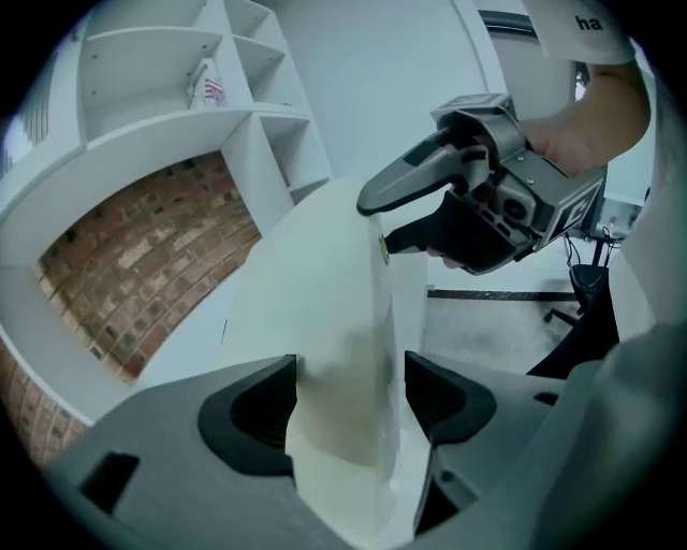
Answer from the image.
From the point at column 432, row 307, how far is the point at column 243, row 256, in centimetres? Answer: 124.5 cm
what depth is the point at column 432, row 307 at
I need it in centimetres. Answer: 114.6 cm
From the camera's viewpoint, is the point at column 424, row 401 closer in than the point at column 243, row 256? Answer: yep
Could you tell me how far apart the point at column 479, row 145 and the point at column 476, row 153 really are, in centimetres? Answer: 0.9 cm
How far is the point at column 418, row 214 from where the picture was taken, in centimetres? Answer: 69.7 cm
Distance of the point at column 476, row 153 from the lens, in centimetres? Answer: 7.9 cm
